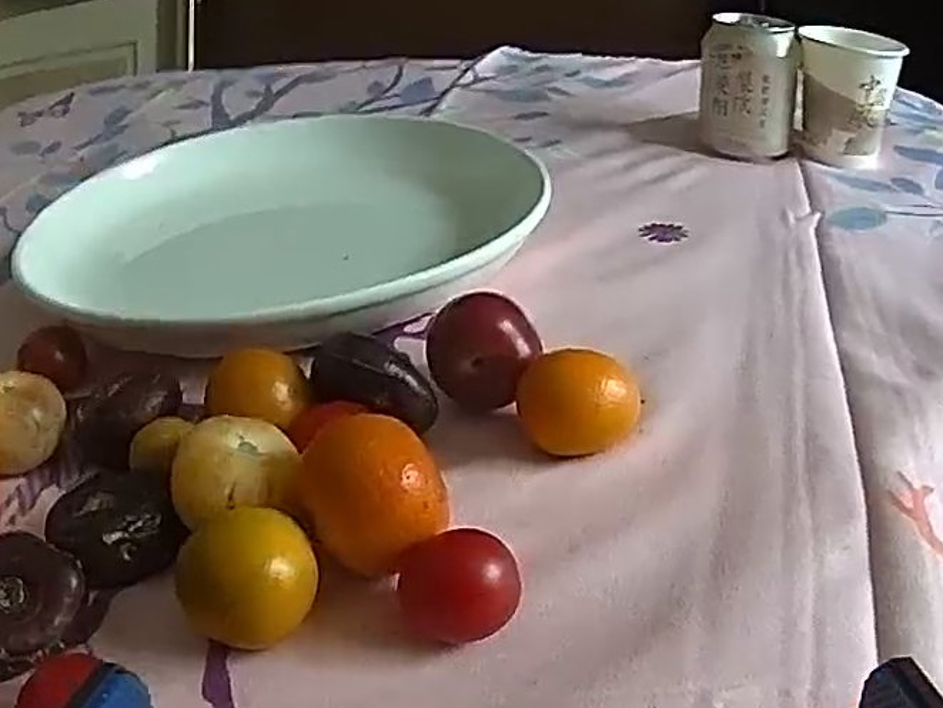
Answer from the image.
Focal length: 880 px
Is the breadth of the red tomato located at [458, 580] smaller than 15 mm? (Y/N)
N
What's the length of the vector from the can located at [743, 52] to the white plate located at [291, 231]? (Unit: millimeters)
roughly 297 mm
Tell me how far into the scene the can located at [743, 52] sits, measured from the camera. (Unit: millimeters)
roughly 499 mm
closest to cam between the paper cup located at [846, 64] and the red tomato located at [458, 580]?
the red tomato
